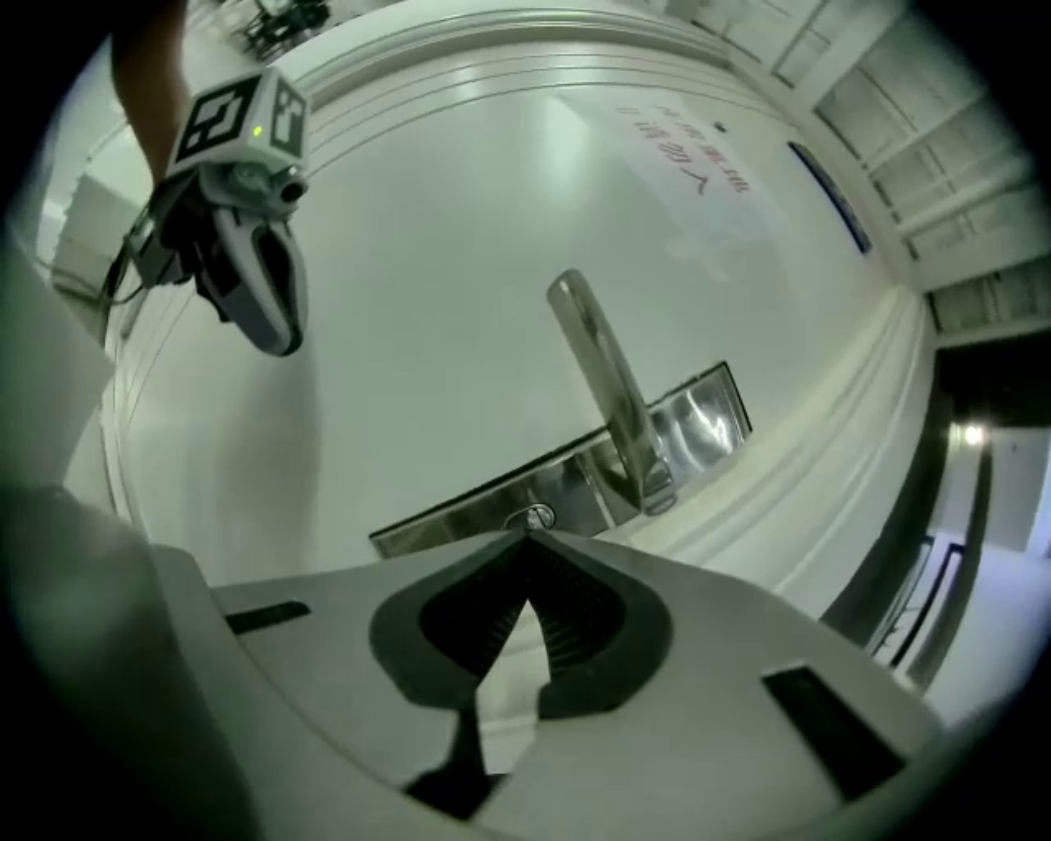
Q: In the real world, how wide is the lever handle seen at x=600, y=370? No need to be exact. Spell it out.
A: two centimetres
Q: which is nearer, the lever handle seen at x=600, y=370 or the lock plate seen at x=710, y=416
A: the lever handle
Q: Any idea how far the lock plate seen at x=710, y=416 is from the lever handle seen at x=600, y=370? No need to be exact. Spell it out.
A: thirteen centimetres
